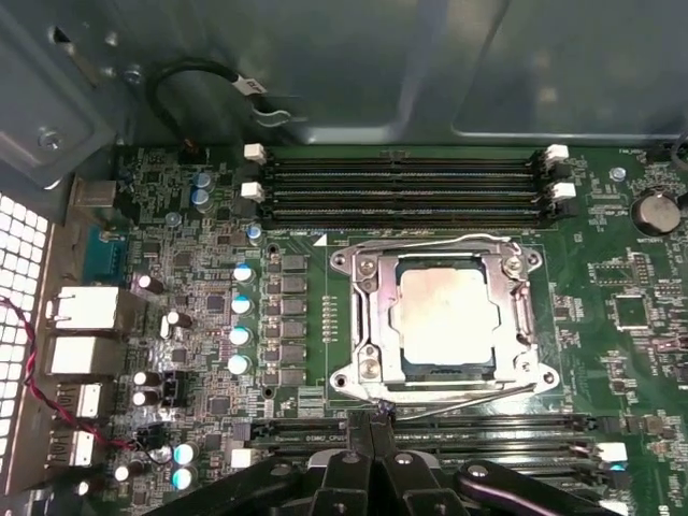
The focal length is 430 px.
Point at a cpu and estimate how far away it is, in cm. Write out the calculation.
Location: (447, 317)
Edge pixels: (391, 316), (499, 316)
Apparent span = 499 − 391 = 108 px
Actual span ≈ 5.0 cm
Depth = focal length × actual span / apparent span = 430 × 5.0 / 108 = 19.9 cm
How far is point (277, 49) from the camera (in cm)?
16.7
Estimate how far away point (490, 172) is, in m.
0.22
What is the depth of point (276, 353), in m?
0.19
